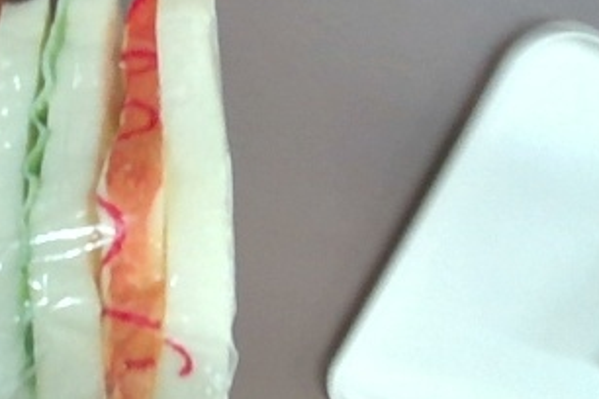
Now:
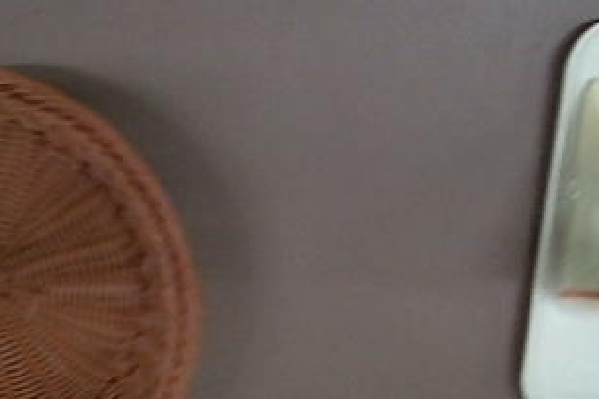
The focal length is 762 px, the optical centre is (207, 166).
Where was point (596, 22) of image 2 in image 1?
[550, 28]
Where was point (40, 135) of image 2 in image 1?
out of view
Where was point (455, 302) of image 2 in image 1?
[294, 269]
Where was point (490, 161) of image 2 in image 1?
[386, 135]
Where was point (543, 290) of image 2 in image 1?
[387, 286]
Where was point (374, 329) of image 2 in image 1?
hidden
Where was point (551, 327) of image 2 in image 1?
[379, 326]
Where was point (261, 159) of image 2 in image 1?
hidden
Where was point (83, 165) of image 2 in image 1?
out of view
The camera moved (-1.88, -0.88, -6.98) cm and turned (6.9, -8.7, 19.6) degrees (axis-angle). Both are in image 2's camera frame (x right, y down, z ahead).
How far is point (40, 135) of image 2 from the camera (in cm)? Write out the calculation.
Match in image 1: out of view, so can't triangulate
Estimated depth ≈ 46.9 cm
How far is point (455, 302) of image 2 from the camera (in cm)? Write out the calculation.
Match in image 1: (294, 269)
Lens distortion: small
Corrected for the turn = (294, 269) rotated by (-6.9, 8.7, -19.6) degrees = (463, 310)
Disparity in x = 463 - 455 = 8 px, too small to triangulate
Estimated depth ≈ 49.5 cm
